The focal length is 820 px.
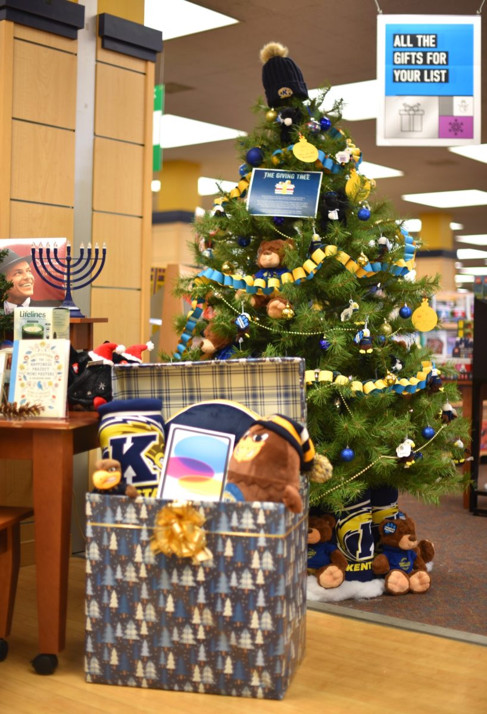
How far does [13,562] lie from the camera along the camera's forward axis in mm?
2381

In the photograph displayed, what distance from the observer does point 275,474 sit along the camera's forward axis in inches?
80.0

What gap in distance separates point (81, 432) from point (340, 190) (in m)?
1.40

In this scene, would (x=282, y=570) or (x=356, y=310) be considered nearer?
(x=282, y=570)

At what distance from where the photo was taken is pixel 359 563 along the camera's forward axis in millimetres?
3055

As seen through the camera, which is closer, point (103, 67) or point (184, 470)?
point (184, 470)

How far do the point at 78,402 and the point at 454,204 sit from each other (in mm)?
12204

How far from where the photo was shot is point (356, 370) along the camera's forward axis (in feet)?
10.1

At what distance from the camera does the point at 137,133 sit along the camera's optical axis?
3.89 meters

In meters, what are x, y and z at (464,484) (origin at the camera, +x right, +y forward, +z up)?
(0.89, 3.29, -0.51)

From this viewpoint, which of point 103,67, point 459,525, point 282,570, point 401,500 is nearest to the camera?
point 282,570

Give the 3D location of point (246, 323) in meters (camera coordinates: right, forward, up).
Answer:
(0.01, 2.94, 0.12)

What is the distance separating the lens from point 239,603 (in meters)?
2.03

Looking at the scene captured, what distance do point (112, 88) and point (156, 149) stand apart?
1.58 m

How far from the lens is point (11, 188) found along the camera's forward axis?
134 inches

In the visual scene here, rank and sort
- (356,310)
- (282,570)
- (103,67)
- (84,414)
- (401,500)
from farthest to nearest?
(401,500) → (103,67) → (356,310) → (84,414) → (282,570)

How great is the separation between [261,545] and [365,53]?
5642mm

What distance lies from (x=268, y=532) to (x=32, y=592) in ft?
4.33

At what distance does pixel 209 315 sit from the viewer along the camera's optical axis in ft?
10.7

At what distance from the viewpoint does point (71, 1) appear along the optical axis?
356cm

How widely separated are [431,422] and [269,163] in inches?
45.7

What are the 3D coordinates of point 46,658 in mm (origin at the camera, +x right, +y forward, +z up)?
(-531, 2205, -812)

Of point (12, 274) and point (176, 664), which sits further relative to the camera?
point (12, 274)
